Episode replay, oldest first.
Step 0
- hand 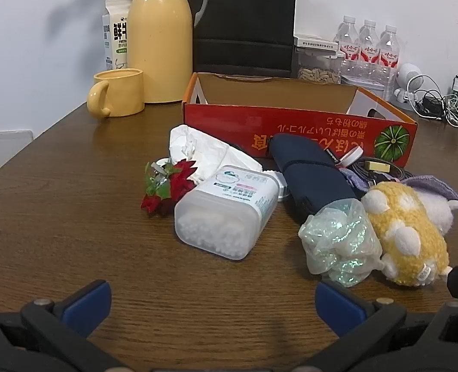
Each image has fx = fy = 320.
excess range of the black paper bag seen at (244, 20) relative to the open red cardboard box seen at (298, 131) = 287 mm
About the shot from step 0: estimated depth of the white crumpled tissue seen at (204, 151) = 362 mm
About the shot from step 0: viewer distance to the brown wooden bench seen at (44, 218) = 289 mm
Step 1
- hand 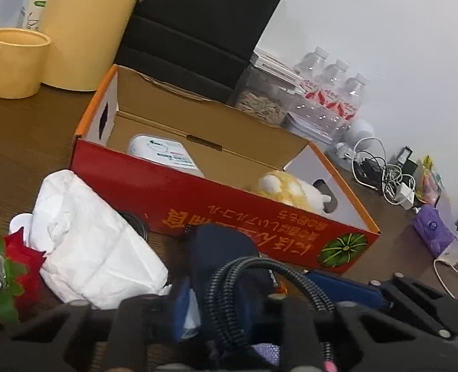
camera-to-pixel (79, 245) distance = 195 mm
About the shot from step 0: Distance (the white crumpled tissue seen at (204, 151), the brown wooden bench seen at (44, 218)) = 190 mm
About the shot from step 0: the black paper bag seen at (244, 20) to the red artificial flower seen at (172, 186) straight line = 572 mm
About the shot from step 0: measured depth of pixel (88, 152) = 427 mm
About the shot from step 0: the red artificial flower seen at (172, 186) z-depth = 285 mm
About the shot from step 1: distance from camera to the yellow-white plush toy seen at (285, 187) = 354 mm
